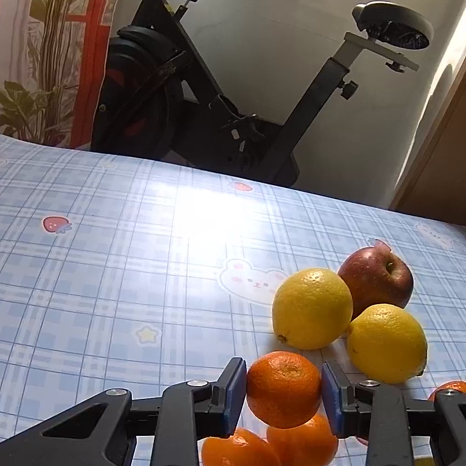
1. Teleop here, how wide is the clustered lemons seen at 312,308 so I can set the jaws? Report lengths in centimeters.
5.8
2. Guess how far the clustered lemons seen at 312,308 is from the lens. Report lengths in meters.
0.246
